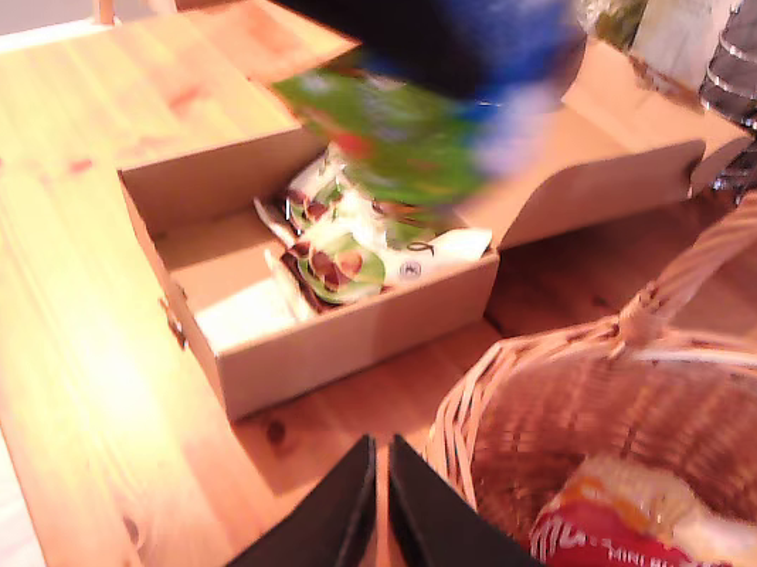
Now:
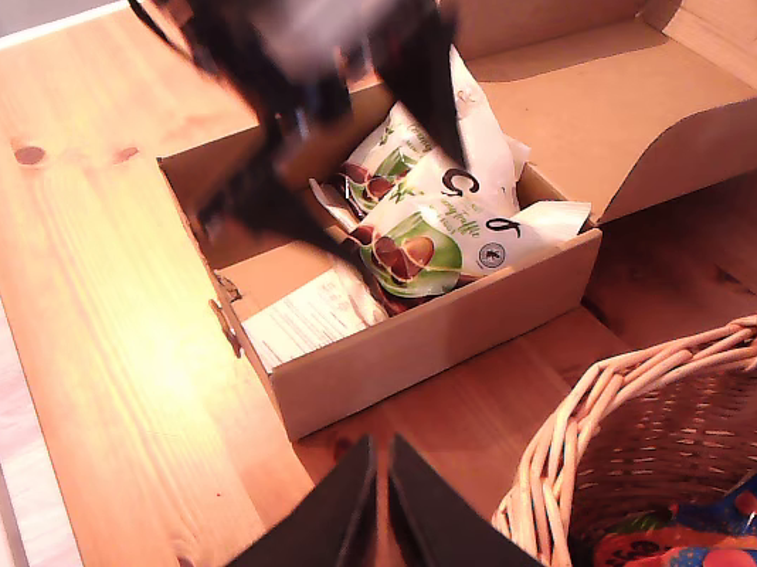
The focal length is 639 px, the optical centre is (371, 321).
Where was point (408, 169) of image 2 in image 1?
[342, 196]
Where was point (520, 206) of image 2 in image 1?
[435, 233]
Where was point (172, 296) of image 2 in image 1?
[122, 295]
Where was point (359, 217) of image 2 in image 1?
[297, 235]
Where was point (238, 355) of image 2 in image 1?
[183, 347]
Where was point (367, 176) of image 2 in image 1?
[307, 201]
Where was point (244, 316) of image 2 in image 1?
[192, 310]
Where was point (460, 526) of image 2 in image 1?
on the gripper
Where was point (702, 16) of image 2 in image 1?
[591, 91]
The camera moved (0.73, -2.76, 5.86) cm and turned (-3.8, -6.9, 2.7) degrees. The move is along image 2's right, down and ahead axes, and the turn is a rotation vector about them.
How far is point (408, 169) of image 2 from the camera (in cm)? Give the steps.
In image 1: (342, 196)
Lens distortion: small
Without the rotation = (342, 196) rotated by (3.8, 6.9, -2.7) degrees = (412, 151)
Shift in y = 151 - 169 = -18 px
Pixels from centre = 151 - 321 = -170 px
Depth = (focal length * move down - pixels from centre * move ahead) / shift = (639 * (-2.76) - (-170) * 5.86) / (-18) = (-1763.64 - (-996.2)) / (-18) = -767.44 / (-18) = 42.6 cm
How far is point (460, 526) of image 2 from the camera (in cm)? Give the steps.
In image 1: it moves with the camera, so can't triangulate
Depth by eye ~ 9.3 cm
